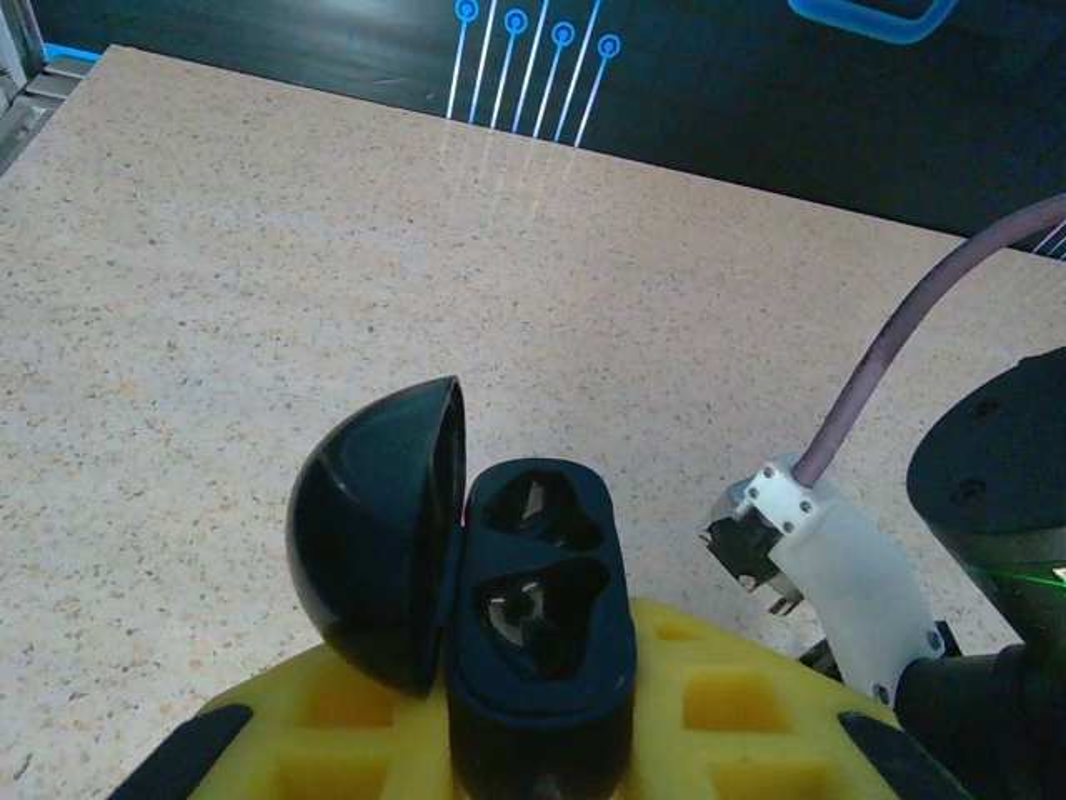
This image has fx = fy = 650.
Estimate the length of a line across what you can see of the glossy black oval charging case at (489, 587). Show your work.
True size: about 4.5 cm
Edge pixels: (338, 425), (630, 738)
Apparent size = sqrt((630 - 338)^2 + (738 - 425)^2) = 428 px
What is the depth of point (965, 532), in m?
0.119
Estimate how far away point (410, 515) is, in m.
0.063
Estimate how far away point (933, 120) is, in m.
0.553
